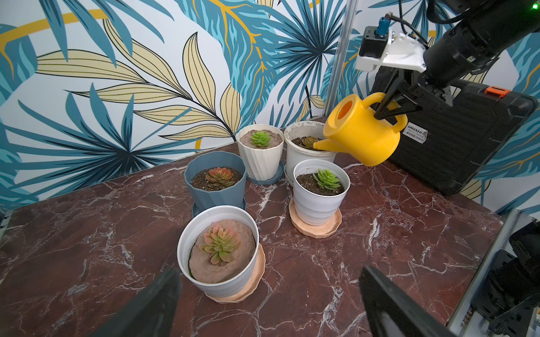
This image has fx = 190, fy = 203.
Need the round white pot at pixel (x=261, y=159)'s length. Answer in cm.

16.8

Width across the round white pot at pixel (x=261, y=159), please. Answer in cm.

11.8

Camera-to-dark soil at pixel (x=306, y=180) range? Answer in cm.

47.5

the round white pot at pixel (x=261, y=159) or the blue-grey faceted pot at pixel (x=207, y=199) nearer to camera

blue-grey faceted pot

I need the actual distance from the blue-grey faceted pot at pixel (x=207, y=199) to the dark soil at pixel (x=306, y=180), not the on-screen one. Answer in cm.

24.0

